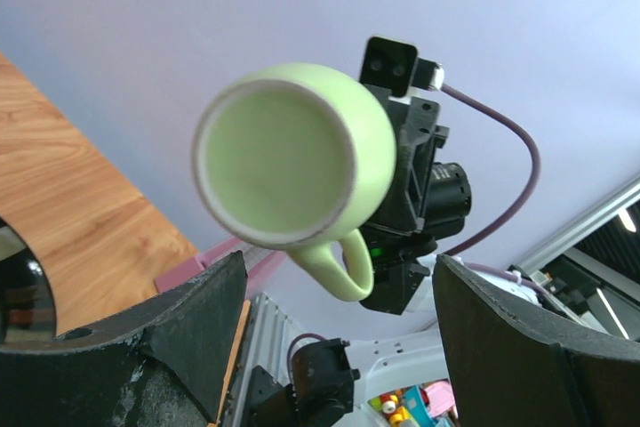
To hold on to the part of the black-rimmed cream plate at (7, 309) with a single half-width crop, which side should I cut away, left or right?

right

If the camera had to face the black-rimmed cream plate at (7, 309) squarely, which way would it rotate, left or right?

left

